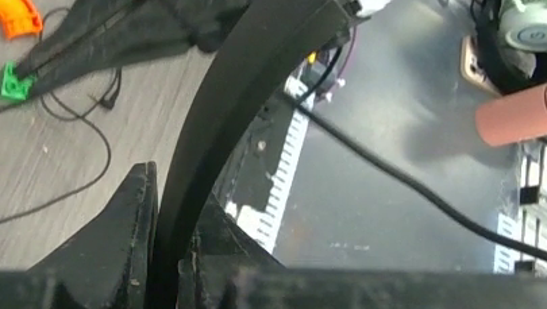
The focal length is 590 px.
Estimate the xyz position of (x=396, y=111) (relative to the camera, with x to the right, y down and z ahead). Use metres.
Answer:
(0.158, -0.059, 0.807)

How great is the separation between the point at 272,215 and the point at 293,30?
0.573 metres

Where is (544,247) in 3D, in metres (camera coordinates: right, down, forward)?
(0.376, 0.128, 0.911)

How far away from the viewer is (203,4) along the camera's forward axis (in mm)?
183

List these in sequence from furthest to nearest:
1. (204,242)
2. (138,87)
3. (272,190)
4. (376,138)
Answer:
(376,138)
(272,190)
(138,87)
(204,242)

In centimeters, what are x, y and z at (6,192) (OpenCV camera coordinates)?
(-23.3, 3.4, 48.3)

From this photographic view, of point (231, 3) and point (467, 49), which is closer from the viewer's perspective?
point (231, 3)

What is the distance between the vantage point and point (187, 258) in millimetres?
93

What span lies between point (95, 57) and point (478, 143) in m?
0.789

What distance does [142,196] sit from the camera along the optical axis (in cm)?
10.6

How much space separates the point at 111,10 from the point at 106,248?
4.67 inches

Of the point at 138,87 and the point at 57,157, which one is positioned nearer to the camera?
the point at 57,157

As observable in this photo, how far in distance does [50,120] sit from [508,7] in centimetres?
68.5

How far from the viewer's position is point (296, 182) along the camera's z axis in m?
0.678

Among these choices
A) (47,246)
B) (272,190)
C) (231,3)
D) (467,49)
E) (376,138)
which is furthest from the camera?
(467,49)

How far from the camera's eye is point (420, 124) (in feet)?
2.722

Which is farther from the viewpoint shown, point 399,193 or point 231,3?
point 399,193

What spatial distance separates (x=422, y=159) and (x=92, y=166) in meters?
0.457

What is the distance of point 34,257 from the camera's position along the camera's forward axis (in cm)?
48.9

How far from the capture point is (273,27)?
0.084 meters

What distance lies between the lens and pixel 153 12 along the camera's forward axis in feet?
0.598

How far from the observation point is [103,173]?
0.541 meters

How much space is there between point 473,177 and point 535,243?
0.134 metres
